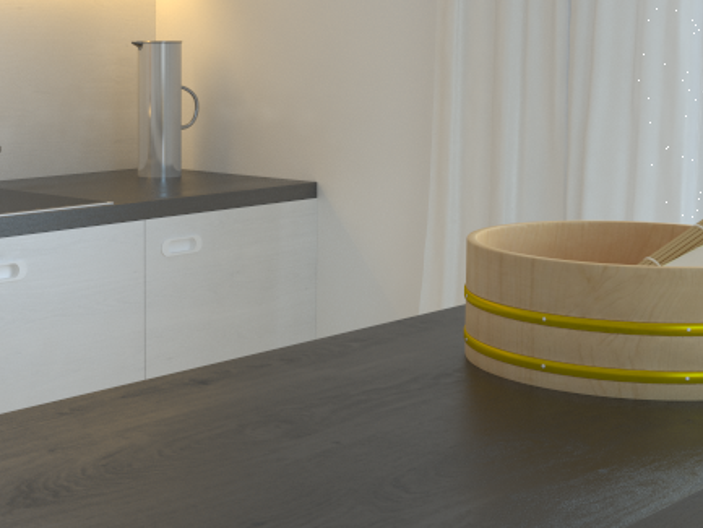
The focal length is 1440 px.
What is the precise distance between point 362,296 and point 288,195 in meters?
0.31

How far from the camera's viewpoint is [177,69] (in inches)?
145

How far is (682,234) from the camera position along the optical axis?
5.80ft

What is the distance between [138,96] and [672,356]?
2394 millimetres

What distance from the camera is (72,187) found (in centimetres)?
343

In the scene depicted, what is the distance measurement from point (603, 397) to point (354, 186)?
207 cm

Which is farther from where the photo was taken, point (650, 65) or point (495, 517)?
point (650, 65)

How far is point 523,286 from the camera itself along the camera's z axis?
1570 millimetres

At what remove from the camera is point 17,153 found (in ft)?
11.8

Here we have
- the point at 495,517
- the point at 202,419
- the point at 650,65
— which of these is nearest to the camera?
the point at 495,517

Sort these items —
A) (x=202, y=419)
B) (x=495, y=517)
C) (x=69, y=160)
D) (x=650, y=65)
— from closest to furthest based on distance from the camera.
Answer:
1. (x=495, y=517)
2. (x=202, y=419)
3. (x=650, y=65)
4. (x=69, y=160)

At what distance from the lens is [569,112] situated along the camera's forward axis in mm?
3044

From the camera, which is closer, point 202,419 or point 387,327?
point 202,419

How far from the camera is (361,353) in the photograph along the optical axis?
1.71 meters

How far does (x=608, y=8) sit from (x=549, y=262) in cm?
154

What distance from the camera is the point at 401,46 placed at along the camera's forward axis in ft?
11.2

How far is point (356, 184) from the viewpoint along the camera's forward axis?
11.7 ft

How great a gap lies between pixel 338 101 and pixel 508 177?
0.59 m

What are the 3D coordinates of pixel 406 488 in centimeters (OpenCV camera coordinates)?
(4, 18, 122)

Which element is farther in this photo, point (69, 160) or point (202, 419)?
point (69, 160)

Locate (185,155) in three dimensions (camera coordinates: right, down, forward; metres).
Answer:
(-0.45, -0.30, 3.92)

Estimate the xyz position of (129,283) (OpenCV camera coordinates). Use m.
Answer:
(-0.49, 0.04, 3.16)

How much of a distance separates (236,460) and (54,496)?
18cm
